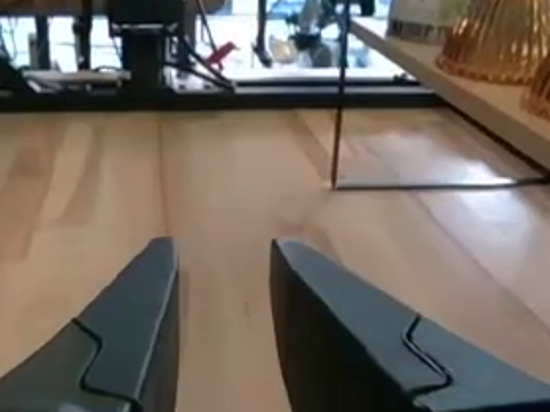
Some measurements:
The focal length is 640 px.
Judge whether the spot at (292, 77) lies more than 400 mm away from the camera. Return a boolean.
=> true
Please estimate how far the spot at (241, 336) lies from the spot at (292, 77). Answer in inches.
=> roughly 20.0 in
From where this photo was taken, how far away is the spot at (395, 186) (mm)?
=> roughly 581 mm
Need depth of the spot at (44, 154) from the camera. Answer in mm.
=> roughly 594 mm
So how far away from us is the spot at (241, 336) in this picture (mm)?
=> roughly 377 mm
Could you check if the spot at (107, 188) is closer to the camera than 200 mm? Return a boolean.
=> false
